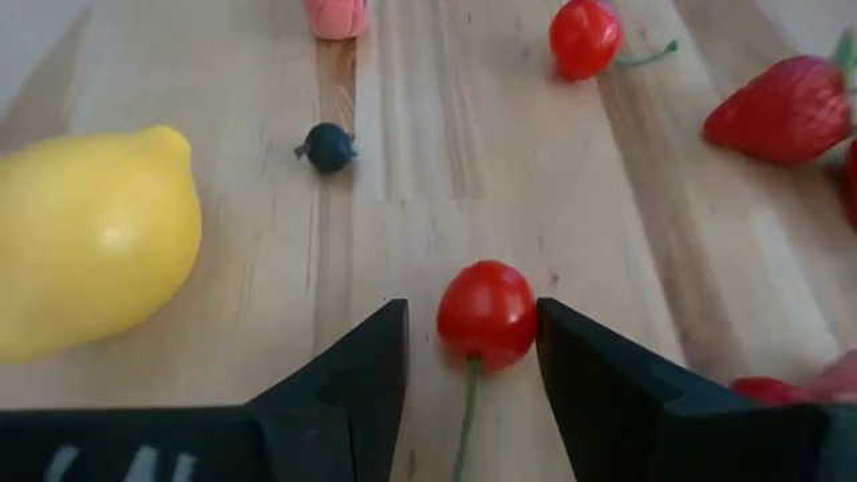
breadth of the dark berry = 0.6 inches
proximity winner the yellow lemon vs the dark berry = the yellow lemon
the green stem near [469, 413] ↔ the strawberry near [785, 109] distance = 5.0 inches
